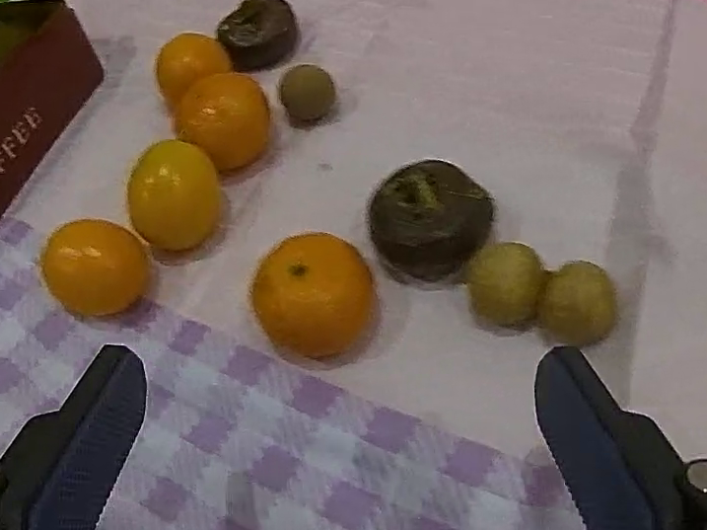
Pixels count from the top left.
<question>A person faces the camera. To push the dark brown fruit @ x=433, y=218 toward the orange fruit @ x=313, y=289, which way should they slide it, their left or right?</question>
<answer>right</answer>
<question>If a cover slid in from the right edge of the image, would the dark brown fruit @ x=433, y=218 be hidden after or before the orange fruit @ x=313, y=289?</question>
<answer>before</answer>
